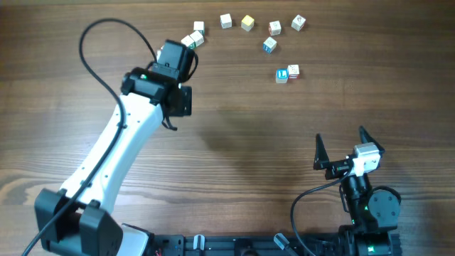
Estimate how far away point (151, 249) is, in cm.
70.1
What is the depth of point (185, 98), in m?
0.699
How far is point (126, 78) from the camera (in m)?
0.528
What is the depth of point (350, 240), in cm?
64.1
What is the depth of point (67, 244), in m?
0.436
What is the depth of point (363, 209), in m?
0.613
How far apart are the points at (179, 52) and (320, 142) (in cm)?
36.4
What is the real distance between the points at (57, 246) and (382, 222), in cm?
52.1
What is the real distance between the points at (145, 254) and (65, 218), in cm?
28.2
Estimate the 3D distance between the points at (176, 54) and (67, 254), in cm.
35.4
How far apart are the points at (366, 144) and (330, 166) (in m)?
0.117
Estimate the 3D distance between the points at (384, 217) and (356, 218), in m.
0.089
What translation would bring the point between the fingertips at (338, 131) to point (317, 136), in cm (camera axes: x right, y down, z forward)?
-5.0, 1.3, -0.4
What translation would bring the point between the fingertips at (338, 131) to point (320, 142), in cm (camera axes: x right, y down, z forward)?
-4.8, 2.5, -2.4
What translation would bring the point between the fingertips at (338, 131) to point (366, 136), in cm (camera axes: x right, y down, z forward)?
5.2, 1.2, -2.5
